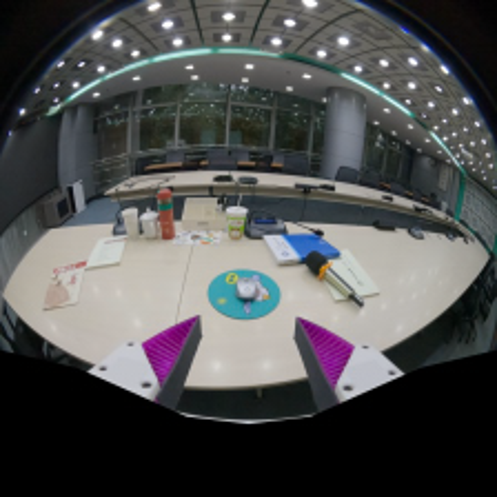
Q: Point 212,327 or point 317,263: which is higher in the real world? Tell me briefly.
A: The one that's higher is point 317,263.
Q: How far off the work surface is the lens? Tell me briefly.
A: The lens's height over the work surface is 416 millimeters.
